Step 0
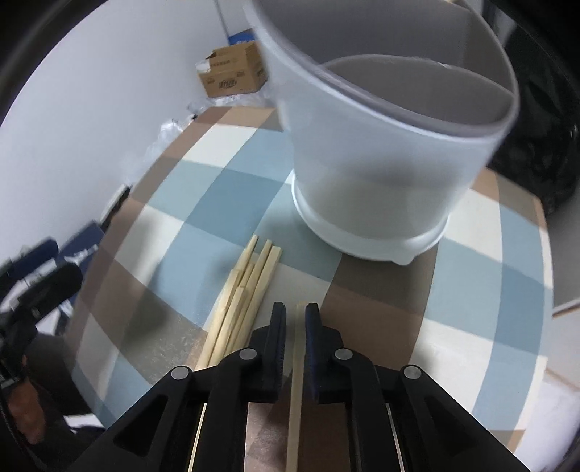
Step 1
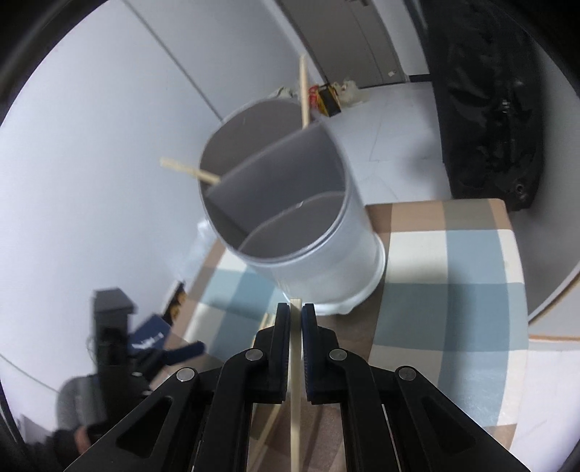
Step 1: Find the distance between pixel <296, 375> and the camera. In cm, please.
10.6 centimetres.
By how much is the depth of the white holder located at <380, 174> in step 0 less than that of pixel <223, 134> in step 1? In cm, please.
9.6 centimetres.
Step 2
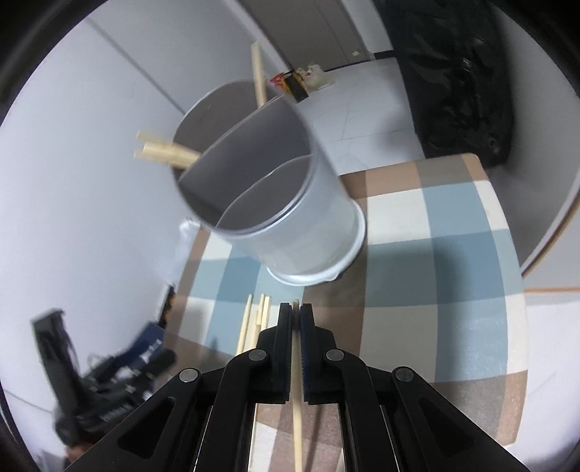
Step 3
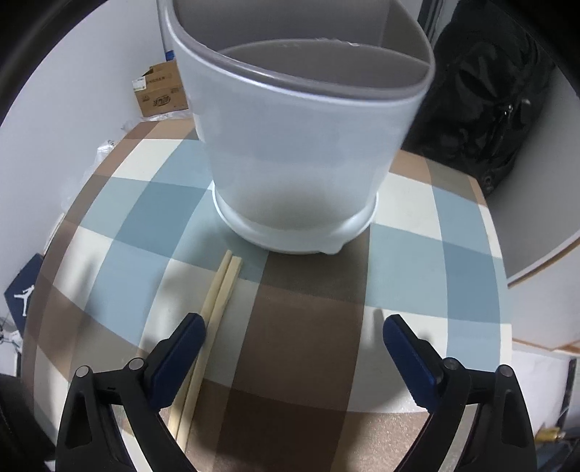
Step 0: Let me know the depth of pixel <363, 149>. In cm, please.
6.0 centimetres.
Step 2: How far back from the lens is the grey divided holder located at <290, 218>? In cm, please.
13.8 centimetres.
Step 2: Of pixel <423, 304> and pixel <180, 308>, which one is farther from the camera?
Pixel <180, 308>.
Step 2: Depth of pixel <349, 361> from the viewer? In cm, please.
7.3 centimetres.
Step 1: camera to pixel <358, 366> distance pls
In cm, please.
6.6 centimetres.
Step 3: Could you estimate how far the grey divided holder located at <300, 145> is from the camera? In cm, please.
6.3 centimetres.
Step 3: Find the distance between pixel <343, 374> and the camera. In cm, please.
10.0 centimetres.
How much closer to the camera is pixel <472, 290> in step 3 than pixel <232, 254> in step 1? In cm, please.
20.5 centimetres.
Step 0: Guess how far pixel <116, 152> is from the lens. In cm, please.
61.3 centimetres.
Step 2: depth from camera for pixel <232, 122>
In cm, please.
16.4 centimetres.
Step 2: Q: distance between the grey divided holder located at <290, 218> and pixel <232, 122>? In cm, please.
10.8 centimetres.
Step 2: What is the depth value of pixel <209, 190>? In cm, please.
17.1 centimetres.
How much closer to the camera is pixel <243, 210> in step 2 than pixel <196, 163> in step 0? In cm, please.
4.4 centimetres.
